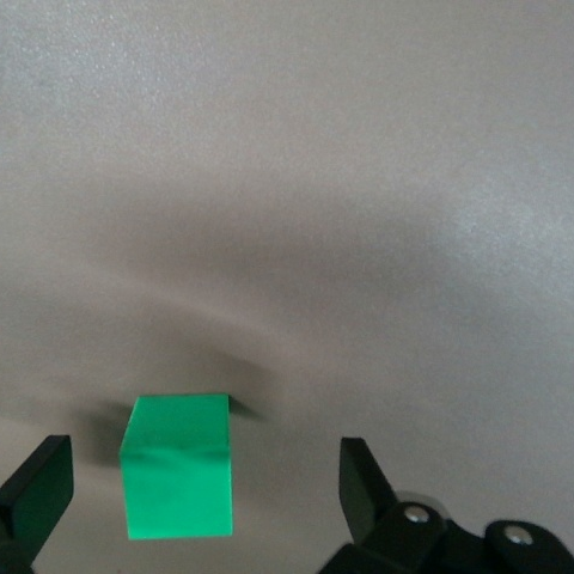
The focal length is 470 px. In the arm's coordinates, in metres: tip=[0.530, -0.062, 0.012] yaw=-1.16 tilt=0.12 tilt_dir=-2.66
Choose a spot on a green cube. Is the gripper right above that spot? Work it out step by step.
Green cube: pixel (178, 464)
Going straight down, the gripper lands at: (206, 467)
Gap right in the image ~ -0.006 m
Gap up in the image ~ 0.018 m
Image right, in the arm's axes = (cos(yaw), sin(yaw)) = (cos(-1.16), sin(-1.16)) = (0.399, -0.917)
Image up, in the arm's axes = (-sin(yaw), cos(yaw)) = (0.917, 0.399)
Move = gap right * image right + gap up * image up = -0.006 * (0.399, -0.917) + 0.018 * (0.917, 0.399) = (0.014, 0.013) m
Goal = tip + move = (0.530, -0.062) + (0.014, 0.013) = (0.544, -0.049) m
Distance to move = sqrt(0.014**2 + 0.013**2) = 0.019 m
Lined up (within 0.02 m)? 0.019 < 0.02, so yes
